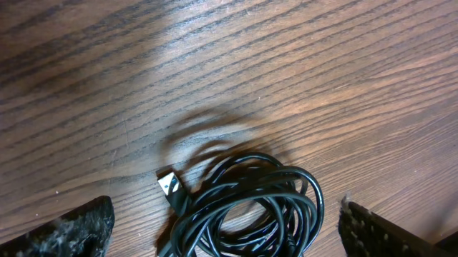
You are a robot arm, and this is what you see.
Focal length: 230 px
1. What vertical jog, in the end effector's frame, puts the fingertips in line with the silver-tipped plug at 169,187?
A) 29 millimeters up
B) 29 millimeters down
B
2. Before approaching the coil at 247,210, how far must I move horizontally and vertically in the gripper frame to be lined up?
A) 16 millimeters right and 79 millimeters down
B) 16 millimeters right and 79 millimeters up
A
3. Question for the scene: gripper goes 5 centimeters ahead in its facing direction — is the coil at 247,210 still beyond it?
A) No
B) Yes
B
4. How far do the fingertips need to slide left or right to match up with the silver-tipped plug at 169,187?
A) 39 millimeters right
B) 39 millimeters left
B
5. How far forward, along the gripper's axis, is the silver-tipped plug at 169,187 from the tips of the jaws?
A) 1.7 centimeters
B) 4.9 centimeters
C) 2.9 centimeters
B
